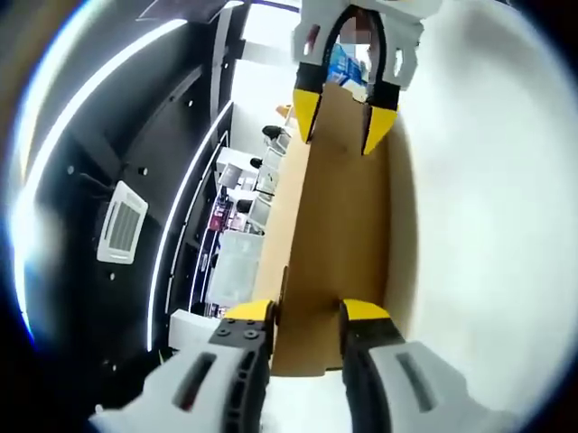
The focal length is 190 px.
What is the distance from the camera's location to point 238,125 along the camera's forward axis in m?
5.146

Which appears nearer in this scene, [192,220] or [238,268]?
[238,268]

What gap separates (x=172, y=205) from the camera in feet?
11.288

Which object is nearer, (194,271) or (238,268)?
(238,268)

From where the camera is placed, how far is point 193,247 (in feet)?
16.138

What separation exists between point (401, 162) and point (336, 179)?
0.083 m

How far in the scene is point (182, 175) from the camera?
3.604 meters

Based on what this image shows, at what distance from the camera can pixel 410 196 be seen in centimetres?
15.2

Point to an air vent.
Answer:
(122, 230)

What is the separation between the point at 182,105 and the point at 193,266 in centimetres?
424.4

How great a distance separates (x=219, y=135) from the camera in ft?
15.957

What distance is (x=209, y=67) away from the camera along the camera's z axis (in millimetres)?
2822

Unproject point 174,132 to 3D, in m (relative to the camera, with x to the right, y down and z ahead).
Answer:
(-2.428, -1.652, 2.759)

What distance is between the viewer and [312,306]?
4.72 inches

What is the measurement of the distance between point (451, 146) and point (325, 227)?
126 mm

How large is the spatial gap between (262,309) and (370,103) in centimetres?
16.5

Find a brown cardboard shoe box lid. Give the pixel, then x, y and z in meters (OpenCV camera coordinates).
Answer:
(339, 234), at (0.027, 0.012, 0.139)

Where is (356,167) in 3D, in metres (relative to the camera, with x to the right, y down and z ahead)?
(0.048, -0.046, 0.161)

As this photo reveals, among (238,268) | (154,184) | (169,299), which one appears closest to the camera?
(238,268)
